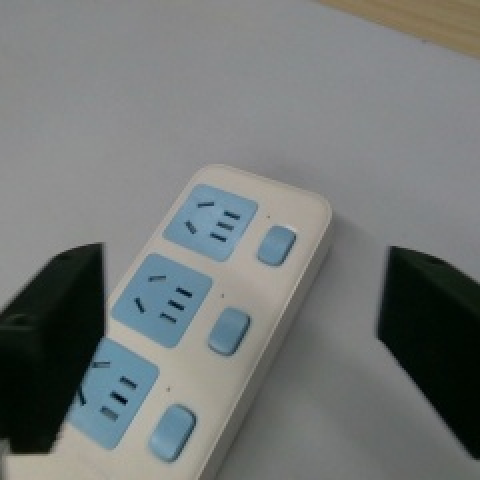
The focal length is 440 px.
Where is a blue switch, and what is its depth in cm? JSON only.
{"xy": [175, 427], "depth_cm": 15.5}
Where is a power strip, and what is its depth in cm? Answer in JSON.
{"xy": [213, 287], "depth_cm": 18.1}
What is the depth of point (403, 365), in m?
0.091
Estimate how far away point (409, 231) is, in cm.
20.5
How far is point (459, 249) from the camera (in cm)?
19.5
